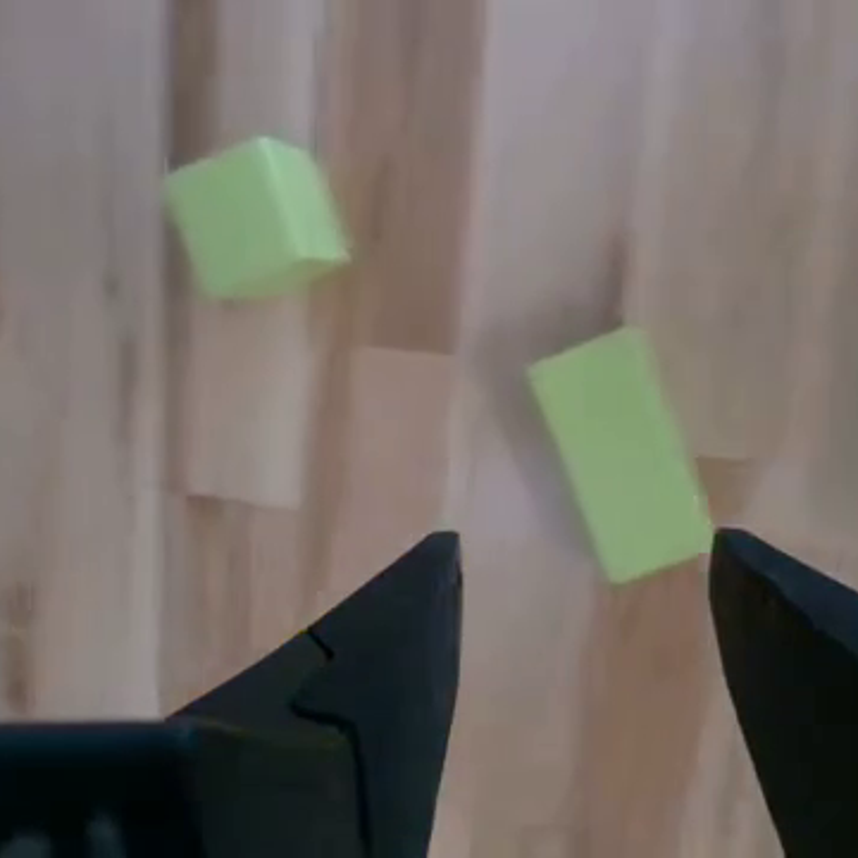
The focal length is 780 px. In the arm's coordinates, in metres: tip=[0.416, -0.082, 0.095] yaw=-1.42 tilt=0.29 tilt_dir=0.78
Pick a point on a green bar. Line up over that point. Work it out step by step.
Green bar: pixel (620, 454)
Spot straight below the gripper: (625, 464)
Gap right in the image ≈ -0.002 m
Gap up in the image ≈ 0.002 m
Image right, in the arm's axes = (cos(yaw), sin(yaw)) = (cos(-1.42), sin(-1.42)) = (0.150, -0.989)
Image up, in the arm's axes = (-sin(yaw), cos(yaw)) = (0.989, 0.150)
Move = gap right × image right + gap up × image up = -0.002 × (0.150, -0.989) + 0.002 × (0.989, 0.150) = (0.002, 0.002) m
Goal = tip + move = (0.416, -0.082) + (0.002, 0.002) = (0.418, -0.080) m
Length of the move = √(0.002² + 0.002²) = 0.003 m
Lined up before moving (within 0.02 m)? 0.003 < 0.02, so yes
